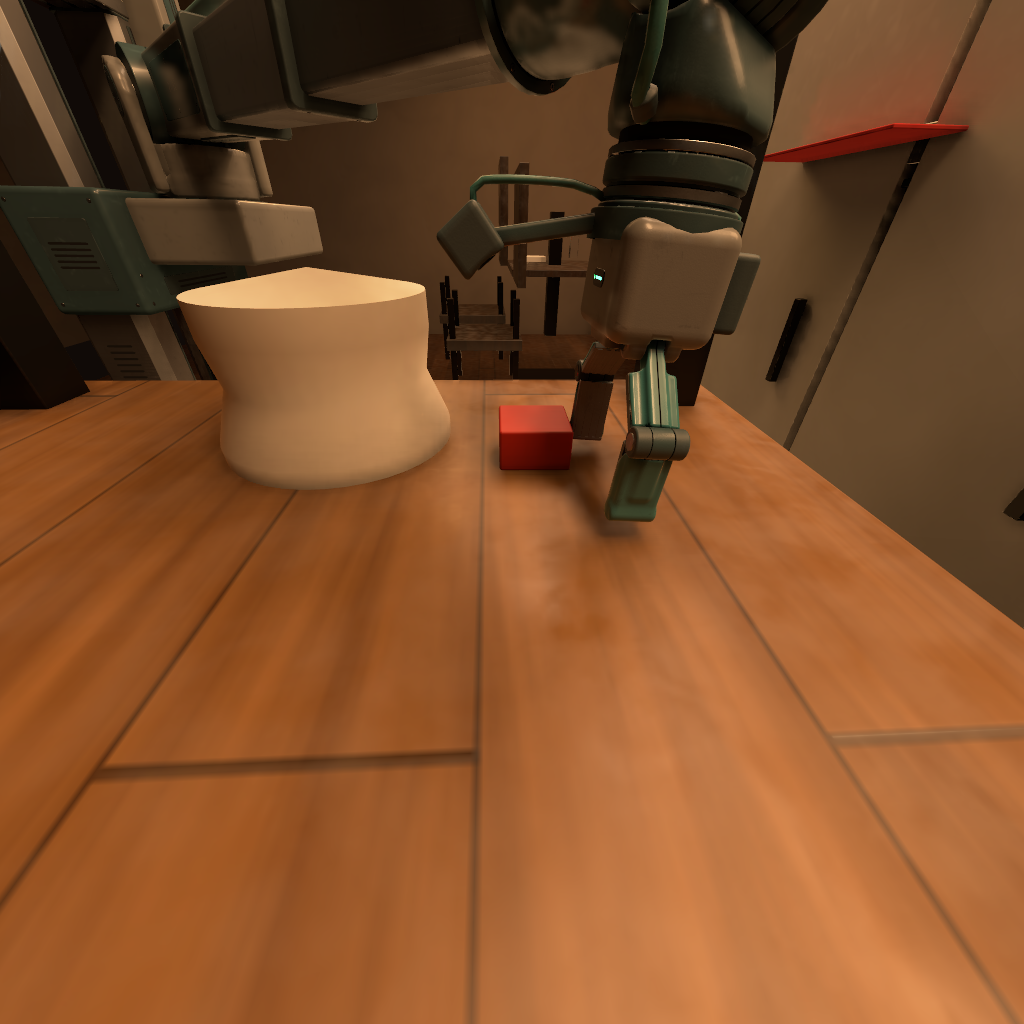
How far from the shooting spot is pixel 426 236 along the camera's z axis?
3.914m

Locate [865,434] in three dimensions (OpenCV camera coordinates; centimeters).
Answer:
(66.0, -14.5, 76.0)

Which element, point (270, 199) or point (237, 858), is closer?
point (237, 858)

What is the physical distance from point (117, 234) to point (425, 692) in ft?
2.924

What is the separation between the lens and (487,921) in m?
0.102

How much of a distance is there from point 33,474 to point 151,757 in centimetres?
27.3

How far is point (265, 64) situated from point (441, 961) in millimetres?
596

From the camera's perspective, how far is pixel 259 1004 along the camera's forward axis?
91 mm

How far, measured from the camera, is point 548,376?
308.9 centimetres

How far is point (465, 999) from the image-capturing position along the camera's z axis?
9.2 cm

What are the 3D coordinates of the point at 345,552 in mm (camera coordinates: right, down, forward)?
(-88, 21, 215)

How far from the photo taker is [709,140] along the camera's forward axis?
157 mm

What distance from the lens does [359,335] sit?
0.235 m

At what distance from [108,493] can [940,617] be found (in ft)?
1.506

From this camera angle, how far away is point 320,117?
1.316 feet

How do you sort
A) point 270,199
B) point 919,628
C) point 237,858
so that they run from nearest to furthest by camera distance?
point 237,858 → point 919,628 → point 270,199

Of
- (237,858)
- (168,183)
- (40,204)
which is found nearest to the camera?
(237,858)

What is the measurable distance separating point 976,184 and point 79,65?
1443mm

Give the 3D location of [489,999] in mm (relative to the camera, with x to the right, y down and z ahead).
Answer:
(-5, 110, 92)

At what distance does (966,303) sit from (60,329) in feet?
19.339

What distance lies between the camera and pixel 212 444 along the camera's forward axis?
316 millimetres

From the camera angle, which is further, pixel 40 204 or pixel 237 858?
pixel 40 204

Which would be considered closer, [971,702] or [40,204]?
[971,702]
